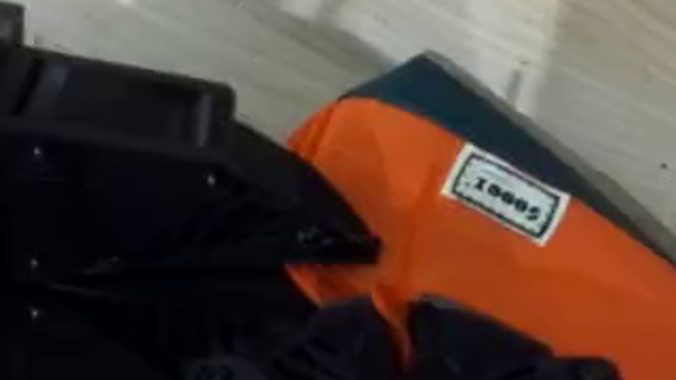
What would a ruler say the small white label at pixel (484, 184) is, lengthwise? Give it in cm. close to 3.7 cm
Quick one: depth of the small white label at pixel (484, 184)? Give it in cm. Roughly 24.1 cm.
